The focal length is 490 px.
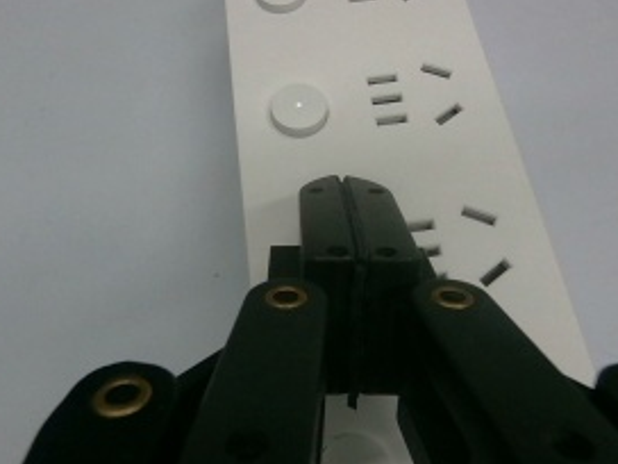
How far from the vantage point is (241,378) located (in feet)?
0.197

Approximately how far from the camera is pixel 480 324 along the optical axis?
7.1 cm

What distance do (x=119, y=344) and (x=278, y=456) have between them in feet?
0.332

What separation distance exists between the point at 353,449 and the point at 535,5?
17.7 centimetres

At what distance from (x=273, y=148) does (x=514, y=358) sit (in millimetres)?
80

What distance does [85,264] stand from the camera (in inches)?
5.83

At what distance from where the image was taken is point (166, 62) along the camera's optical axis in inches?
7.10

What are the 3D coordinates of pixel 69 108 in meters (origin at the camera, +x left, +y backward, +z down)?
(0.084, -0.174, -0.043)

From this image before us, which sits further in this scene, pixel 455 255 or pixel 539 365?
pixel 455 255

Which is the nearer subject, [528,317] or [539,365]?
[539,365]

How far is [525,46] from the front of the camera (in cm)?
17.8

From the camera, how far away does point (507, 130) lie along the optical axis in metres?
0.122

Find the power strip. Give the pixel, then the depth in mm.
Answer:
(360,144), 124 mm

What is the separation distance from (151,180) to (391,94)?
81mm

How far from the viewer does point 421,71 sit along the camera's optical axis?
0.134 m

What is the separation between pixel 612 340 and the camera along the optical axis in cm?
13.5

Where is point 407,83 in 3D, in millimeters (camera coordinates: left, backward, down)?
(-26, -130, -39)

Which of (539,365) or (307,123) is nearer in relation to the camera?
(539,365)
